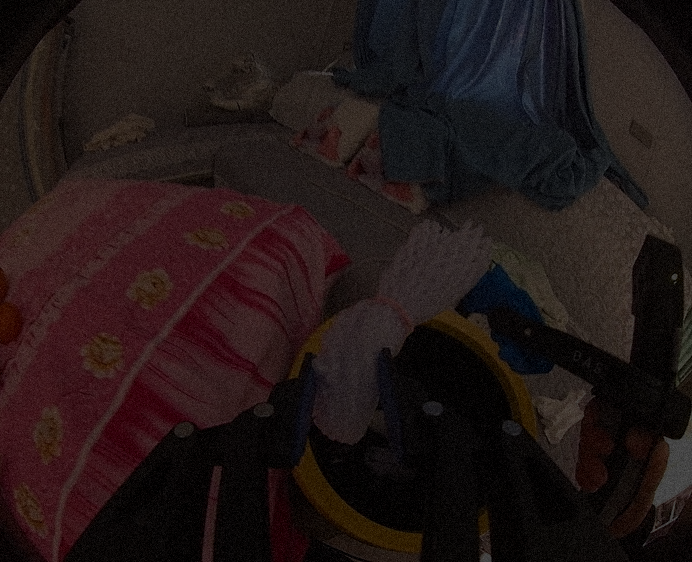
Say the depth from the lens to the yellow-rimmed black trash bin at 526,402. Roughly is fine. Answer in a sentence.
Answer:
Its depth is about 24 centimeters.
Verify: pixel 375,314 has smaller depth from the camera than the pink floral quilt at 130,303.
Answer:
Yep
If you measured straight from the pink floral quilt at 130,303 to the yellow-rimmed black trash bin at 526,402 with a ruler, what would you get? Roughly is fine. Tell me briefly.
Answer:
42 centimeters or so.
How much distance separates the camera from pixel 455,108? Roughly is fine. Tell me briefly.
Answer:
Looks like 82 centimeters.
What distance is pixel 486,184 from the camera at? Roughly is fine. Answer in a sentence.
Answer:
I'd estimate 69 centimeters.
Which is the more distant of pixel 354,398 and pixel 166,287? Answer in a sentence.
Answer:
Pixel 166,287 is more distant.
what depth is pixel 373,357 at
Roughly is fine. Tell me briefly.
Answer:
Looks like 11 centimeters.
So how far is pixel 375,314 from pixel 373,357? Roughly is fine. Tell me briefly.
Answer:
Estimated: 2 centimeters.
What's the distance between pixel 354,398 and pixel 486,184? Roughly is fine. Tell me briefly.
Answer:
Estimated: 82 centimeters.
